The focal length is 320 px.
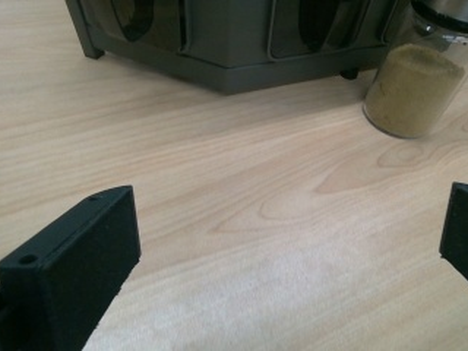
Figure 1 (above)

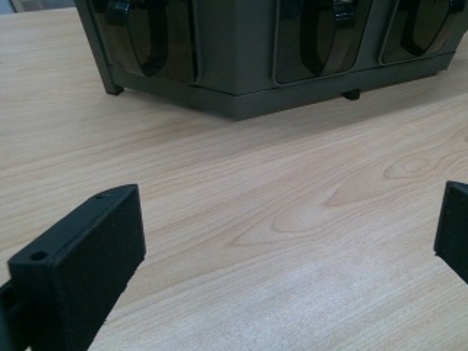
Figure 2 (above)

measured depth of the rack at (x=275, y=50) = 210 millimetres
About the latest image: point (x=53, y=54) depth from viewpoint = 327 millimetres
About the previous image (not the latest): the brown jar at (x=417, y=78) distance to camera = 179 millimetres
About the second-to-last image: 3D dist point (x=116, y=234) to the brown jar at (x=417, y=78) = 183 millimetres
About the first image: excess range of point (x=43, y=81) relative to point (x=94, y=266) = 157 millimetres
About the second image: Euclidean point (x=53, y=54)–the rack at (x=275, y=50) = 240 millimetres
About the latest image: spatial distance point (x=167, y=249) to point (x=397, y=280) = 115 millimetres
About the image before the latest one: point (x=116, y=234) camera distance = 80 millimetres
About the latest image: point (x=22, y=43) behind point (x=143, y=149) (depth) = 127 millimetres
